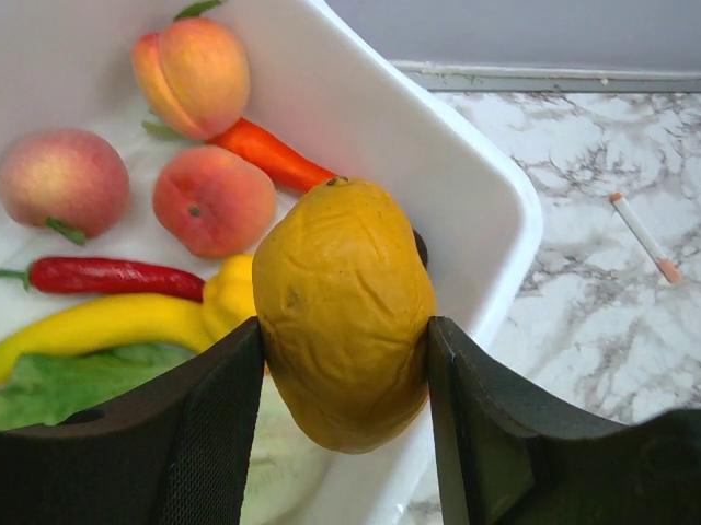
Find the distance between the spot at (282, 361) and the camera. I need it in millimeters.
134 millimeters
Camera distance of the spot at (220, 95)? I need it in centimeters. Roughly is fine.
31 centimeters
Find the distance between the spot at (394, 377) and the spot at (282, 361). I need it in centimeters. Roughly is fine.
3 centimeters
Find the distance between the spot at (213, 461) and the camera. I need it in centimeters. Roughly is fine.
9 centimeters
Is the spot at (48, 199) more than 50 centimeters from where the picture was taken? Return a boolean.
false
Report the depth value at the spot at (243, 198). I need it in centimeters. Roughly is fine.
32 centimeters
